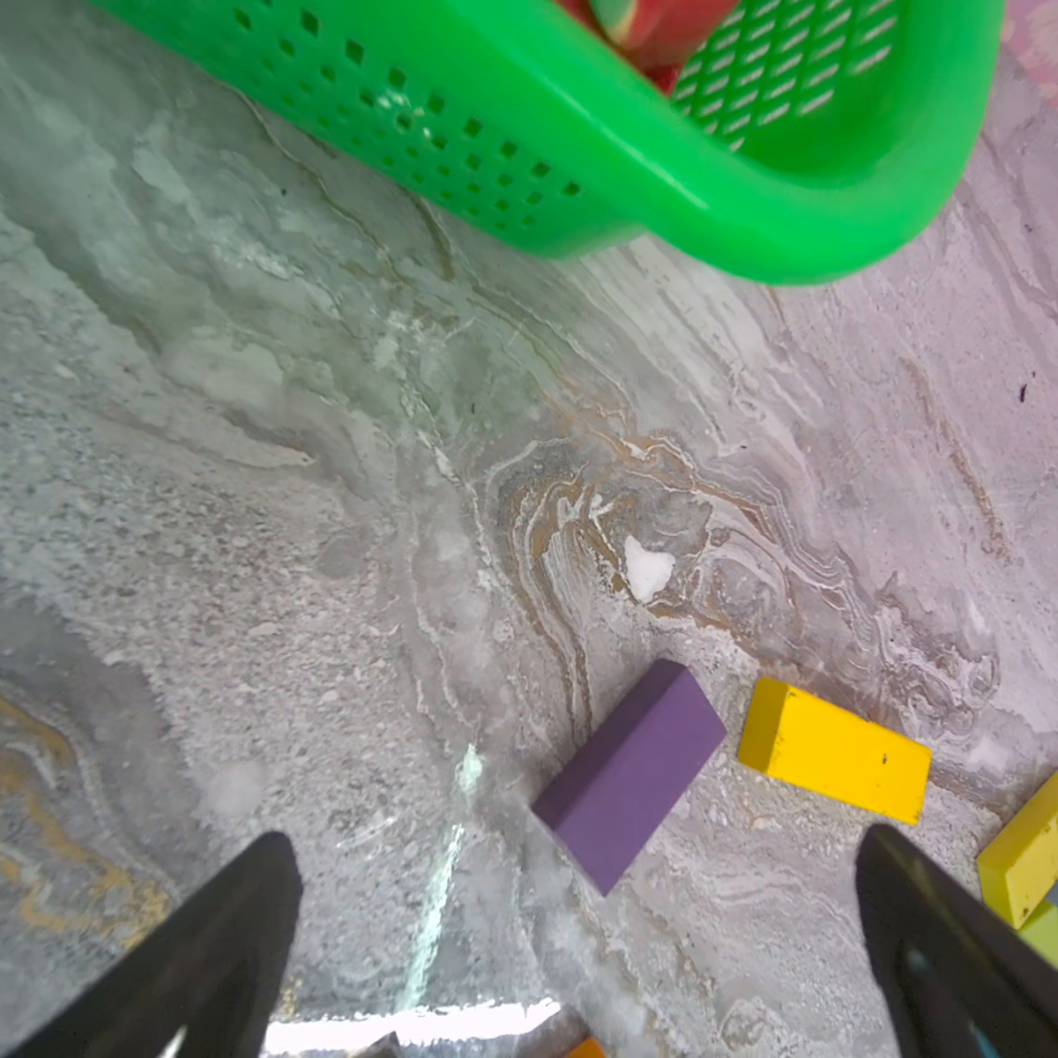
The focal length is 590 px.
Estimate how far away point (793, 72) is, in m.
0.148
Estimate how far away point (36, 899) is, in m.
0.121
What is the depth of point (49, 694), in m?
0.123
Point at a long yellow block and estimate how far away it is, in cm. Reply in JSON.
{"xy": [811, 743], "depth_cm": 21.1}
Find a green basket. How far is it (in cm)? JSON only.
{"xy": [764, 122], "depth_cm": 14.9}
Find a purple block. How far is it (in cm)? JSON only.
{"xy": [641, 758], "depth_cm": 17.6}
